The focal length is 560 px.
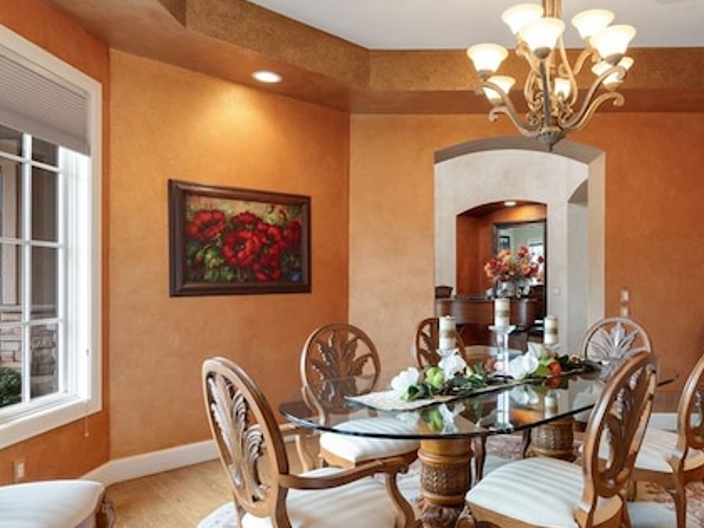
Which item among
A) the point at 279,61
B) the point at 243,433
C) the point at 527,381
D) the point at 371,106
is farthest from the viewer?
the point at 371,106

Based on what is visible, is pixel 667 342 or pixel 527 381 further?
pixel 667 342

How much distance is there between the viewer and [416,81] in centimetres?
431

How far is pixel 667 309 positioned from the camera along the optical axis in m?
4.52

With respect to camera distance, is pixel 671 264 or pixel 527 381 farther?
pixel 671 264

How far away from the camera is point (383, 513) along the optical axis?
6.28ft

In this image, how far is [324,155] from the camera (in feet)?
15.7

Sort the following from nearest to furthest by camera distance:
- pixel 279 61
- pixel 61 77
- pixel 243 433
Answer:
pixel 243 433 < pixel 61 77 < pixel 279 61

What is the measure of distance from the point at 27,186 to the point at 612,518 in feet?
10.8

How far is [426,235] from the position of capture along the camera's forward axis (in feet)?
15.8

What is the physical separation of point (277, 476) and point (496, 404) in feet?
3.31

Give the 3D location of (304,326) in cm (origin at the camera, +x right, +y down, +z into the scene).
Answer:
(-37, 50, 461)

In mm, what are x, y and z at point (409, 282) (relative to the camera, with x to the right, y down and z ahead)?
(510, 161, 4851)

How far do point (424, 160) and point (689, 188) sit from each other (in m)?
2.29

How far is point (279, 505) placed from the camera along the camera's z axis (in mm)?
1733

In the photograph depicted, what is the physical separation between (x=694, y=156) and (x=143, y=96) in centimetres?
431

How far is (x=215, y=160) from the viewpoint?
4.18m

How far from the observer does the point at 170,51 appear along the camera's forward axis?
3.77 metres

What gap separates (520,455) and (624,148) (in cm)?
274

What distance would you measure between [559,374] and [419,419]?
1028 millimetres

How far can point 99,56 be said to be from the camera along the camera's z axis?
3.65 metres

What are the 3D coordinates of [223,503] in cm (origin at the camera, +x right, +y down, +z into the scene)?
(-71, 136, 326)

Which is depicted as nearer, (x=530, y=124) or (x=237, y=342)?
(x=530, y=124)
